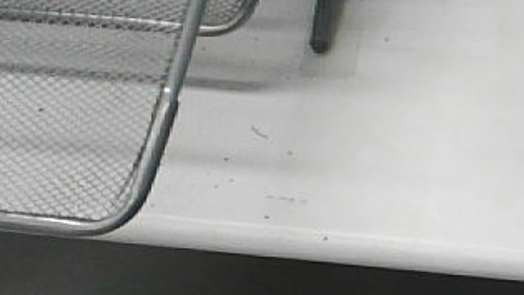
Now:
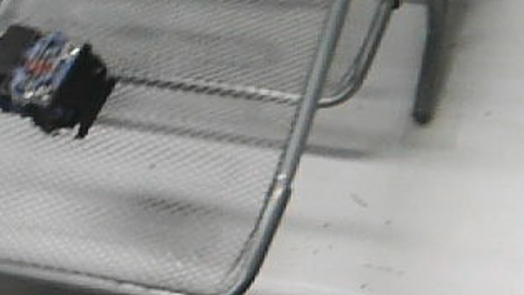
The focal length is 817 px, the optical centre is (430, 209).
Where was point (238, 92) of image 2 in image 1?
[120, 23]
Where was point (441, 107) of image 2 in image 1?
[340, 35]
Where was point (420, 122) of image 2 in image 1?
[318, 51]
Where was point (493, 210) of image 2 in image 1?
[395, 136]
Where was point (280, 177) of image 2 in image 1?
[164, 92]
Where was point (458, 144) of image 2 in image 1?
[358, 71]
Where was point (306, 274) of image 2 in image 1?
[208, 207]
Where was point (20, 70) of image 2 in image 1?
out of view
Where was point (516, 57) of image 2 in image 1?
out of view
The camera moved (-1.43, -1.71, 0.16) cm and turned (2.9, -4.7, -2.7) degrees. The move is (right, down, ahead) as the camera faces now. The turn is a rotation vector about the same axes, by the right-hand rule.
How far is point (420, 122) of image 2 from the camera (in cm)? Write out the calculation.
Same point in image 1: (318, 51)
Lens distortion: small
Without the rotation = (318, 51) rotated by (-2.9, 4.7, 2.7) degrees = (393, 91)
Shift in y = 91 - 122 = -31 px
Pixels from centre = 91 - 209 = -118 px
Depth = (focal length · move down - pixels from centre · move ahead) / shift = (817 · (-1.71) - (-118) · 0.16) / (-31) = (-1397.07 - (-18.88)) / (-31) = -1378.19 / (-31) = 44.5 cm
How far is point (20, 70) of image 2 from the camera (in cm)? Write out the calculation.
Same point in image 1: out of view, so can't triangulate
Estimated depth ≈ 33.4 cm
